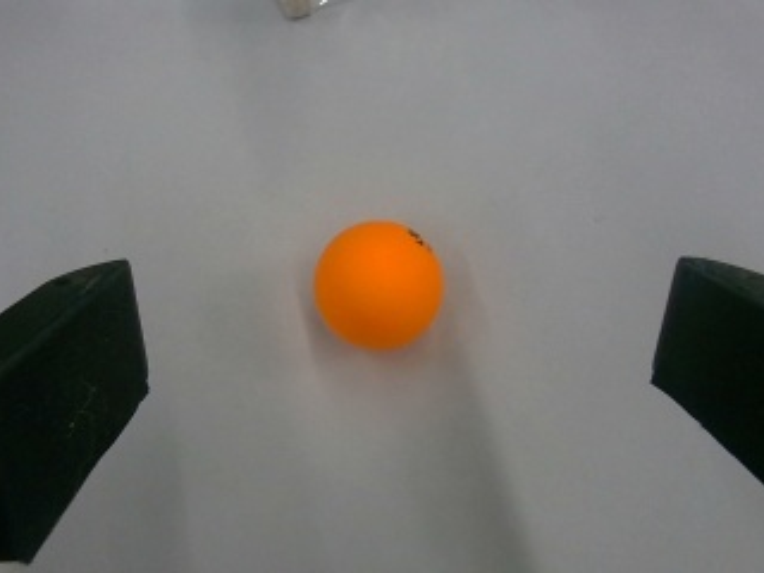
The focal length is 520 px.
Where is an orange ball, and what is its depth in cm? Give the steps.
Position in the image: (378, 280)
Edges: (316, 285), (442, 285)
Size in pixels = 442 - 316 = 126 px
Physical size ≈ 3.7 cm
Depth = focal length * physical size / size in pixels = 520 * 3.7 / 126 = 15.3 cm
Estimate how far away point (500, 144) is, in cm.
20.4
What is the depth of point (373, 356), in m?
0.176
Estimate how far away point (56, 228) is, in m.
0.197
